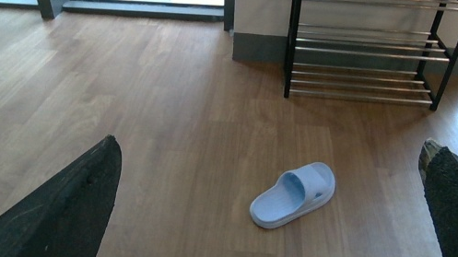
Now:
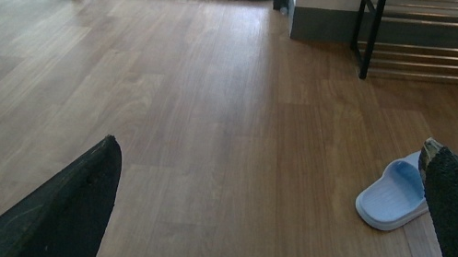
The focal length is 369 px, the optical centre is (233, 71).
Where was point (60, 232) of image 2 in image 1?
on the gripper
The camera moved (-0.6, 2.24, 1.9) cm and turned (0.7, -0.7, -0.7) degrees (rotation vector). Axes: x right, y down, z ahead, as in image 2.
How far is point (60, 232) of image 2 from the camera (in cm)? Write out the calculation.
In image 1: it moves with the camera, so can't triangulate
Depth ~ 7.1 cm
